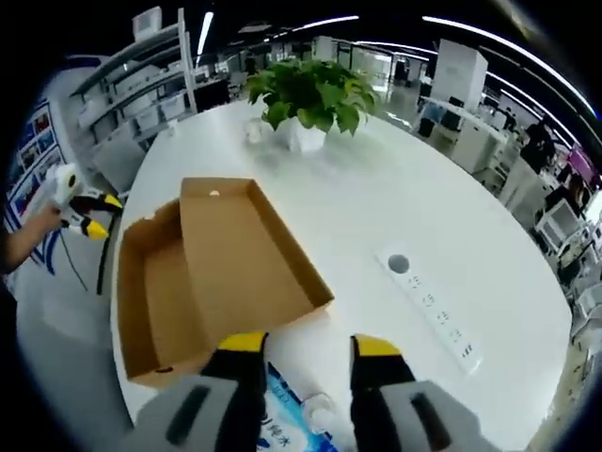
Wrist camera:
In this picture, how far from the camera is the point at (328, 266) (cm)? 33.4 centimetres
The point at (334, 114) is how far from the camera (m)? 0.444 metres
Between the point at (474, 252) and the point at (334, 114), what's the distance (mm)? 495 millimetres
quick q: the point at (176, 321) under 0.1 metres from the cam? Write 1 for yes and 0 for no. 0
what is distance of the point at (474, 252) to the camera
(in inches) 13.7 inches
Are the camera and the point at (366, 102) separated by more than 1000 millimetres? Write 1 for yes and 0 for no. 0
